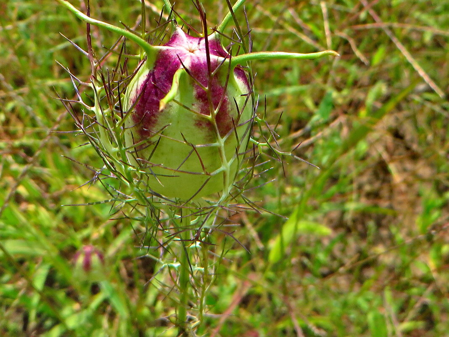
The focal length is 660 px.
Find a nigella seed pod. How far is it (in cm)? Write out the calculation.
Position in the image: (188, 118)
Endpoints: (186, 198), (192, 37)
Apparent size = sqrt((192 - 186)^2 + (198 - 37)^2) = 161 px
Physical size: about 2.8 cm
Distance = focal length * physical size / apparent size = 660 * 2.8 / 161 = 11.5 cm
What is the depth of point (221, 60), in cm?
11.3
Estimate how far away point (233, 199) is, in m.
0.133
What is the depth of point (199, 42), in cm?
11.6
